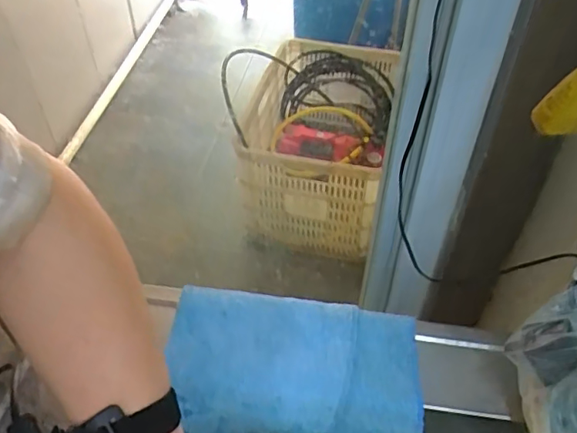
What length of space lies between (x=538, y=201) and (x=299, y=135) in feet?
3.85

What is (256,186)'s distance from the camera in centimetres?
159.8

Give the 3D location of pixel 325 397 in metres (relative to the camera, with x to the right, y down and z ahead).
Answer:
(0.032, 0.156, 0.459)

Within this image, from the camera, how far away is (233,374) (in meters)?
0.47

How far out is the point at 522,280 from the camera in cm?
63.9

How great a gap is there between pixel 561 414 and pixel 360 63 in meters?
1.52

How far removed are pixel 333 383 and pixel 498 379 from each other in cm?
14.4

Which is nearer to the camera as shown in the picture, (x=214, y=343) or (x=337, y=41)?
(x=214, y=343)

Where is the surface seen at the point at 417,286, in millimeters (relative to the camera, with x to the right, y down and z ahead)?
(167, 91, 689)

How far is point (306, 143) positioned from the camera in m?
1.67

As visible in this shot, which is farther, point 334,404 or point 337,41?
point 337,41

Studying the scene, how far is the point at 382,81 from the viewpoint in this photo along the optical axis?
182.5cm

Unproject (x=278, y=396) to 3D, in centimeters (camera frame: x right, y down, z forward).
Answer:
(-0.9, 15.7, 46.5)

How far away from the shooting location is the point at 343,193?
1.41 meters

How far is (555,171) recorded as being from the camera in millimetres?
524

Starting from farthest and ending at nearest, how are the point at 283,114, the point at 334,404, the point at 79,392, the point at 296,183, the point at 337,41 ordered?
the point at 283,114 > the point at 337,41 > the point at 296,183 > the point at 334,404 > the point at 79,392

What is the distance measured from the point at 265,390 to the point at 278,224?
1.20 metres

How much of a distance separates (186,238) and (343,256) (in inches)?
27.70

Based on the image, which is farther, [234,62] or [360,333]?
[234,62]

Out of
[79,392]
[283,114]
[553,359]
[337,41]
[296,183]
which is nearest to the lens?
[79,392]

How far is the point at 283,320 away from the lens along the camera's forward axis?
499 millimetres

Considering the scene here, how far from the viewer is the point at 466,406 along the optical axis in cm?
44.9

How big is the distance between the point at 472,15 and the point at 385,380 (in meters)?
0.31
